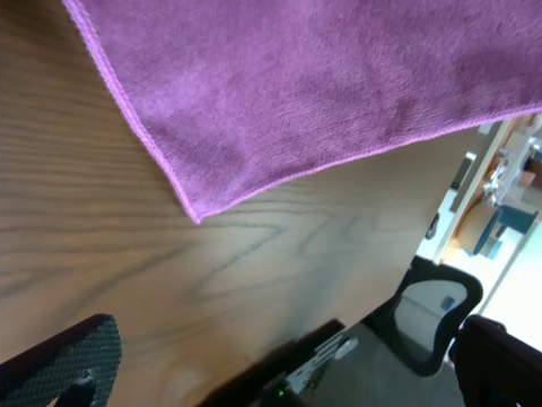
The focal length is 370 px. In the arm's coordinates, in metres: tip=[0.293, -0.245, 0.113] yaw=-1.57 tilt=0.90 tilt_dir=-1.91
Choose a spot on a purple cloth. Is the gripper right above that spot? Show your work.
Purple cloth: at (270, 89)
Spot straight below the gripper: (58, 158)
Error right in the picture: about 0.119 m
Error up in the picture: about -0.005 m (measured in the arm's xy plane; from this camera angle, the point appears above the landing spot)
Picture right, in the arm's axes = (cos(yaw), sin(yaw)) = (cos(-1.57), sin(-1.57)) = (0.001, -1.000)
Picture up, in the arm's axes = (-sin(yaw), cos(yaw)) = (1.000, 0.001)
Move = error right * picture right + error up * picture up = 0.119 * (0.001, -1.000) + (-0.005) * (1.000, 0.001) = (-0.005, -0.119) m
Target = tip + move = (0.293, -0.245) + (-0.005, -0.119) = (0.288, -0.364) m
Length of the move = sqrt((-0.005)^2 + (-0.119)^2) = 0.119 m
Lined up (within 0.02 m)? 0.119 >= 0.02, so no
